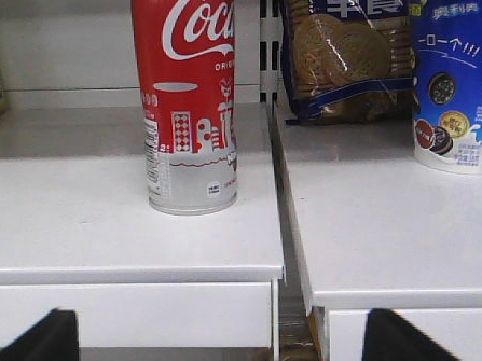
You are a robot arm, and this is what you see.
Is the coke located at (182,11) to the gripper's left or to its right? -> left
Forward distance along the tool axis, fingertips to the coke located at (182,11)? Report lengths in centimetres. Just the number. -> 16.2
